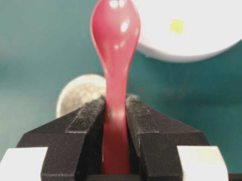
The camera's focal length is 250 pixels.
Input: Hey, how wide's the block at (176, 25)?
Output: 0.014 metres
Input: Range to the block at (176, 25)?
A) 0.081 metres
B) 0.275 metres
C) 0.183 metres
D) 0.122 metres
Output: B)
